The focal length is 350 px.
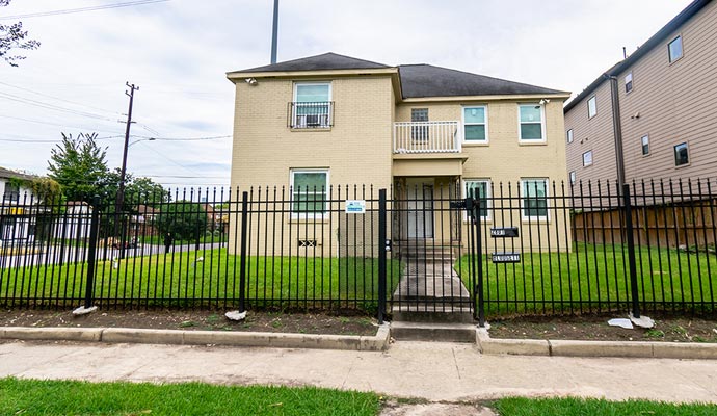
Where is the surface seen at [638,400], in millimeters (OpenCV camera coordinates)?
(2473, 1702, 3049)

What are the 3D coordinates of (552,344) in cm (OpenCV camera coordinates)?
(244, 172, 434)

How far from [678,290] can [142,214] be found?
30.7ft

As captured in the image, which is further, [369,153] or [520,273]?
[369,153]

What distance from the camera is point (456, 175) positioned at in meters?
11.4

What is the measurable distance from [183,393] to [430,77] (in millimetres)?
14932

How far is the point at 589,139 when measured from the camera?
63.9ft

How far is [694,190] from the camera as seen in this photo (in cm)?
1352

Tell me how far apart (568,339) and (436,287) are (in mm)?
2441

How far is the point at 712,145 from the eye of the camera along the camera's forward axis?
1211 centimetres

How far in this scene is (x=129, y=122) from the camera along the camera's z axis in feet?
75.0

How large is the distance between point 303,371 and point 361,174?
7628 mm

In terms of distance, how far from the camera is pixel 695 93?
502 inches

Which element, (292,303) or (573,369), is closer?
(573,369)

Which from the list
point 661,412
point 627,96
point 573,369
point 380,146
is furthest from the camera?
point 627,96

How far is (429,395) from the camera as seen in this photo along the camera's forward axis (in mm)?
3275

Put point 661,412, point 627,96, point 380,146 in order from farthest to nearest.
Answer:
point 627,96 → point 380,146 → point 661,412

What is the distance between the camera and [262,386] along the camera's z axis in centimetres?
339

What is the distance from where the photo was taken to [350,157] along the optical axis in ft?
35.9

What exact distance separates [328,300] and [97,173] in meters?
35.9

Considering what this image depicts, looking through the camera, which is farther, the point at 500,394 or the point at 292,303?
the point at 292,303

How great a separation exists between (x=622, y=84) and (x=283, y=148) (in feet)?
54.9

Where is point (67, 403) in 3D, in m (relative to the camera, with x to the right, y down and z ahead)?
(-2.54, 1.70, 3.01)
